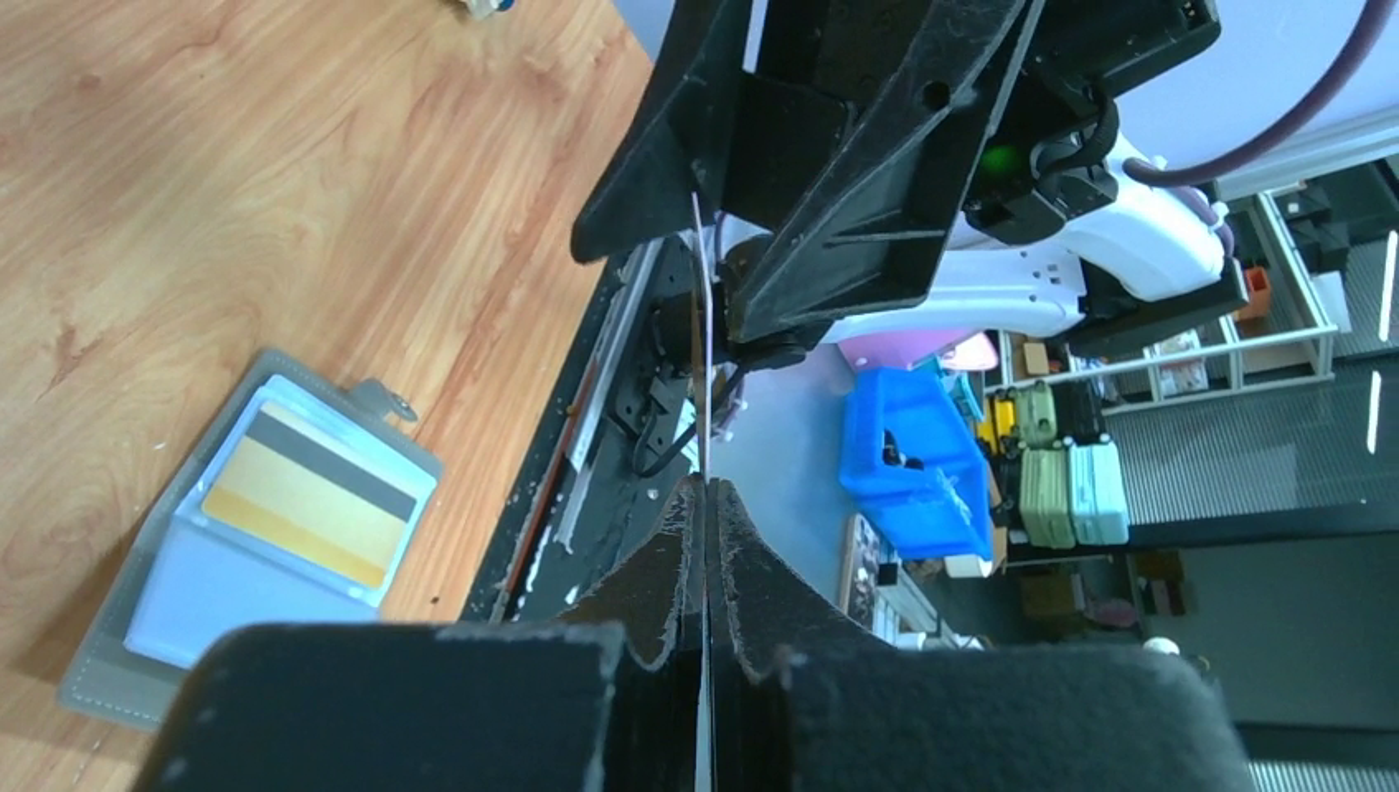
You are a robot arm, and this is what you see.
**Before I pick it up, is the gold credit card wider than 11 cm? True or false?**
False

**Depth reading at the gold credit card, in cm? Tell me briefly.**
The gold credit card sits about 30.8 cm away.

**how big is the gold credit card lengthwise
Use cm. Tell me briefly.**
Around 8.4 cm long.

